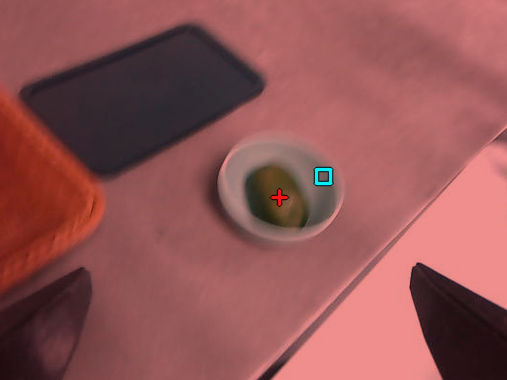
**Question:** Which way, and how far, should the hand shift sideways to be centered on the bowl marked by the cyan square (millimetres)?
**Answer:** Maybe 74 mm to the right.

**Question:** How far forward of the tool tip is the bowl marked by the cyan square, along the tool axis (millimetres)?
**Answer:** 317 mm in the pointing direction.

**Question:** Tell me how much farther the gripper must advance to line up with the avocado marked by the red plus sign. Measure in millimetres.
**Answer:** Something like 291 mm.

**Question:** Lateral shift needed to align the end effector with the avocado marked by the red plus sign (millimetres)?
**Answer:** From here, 26 mm to the right.

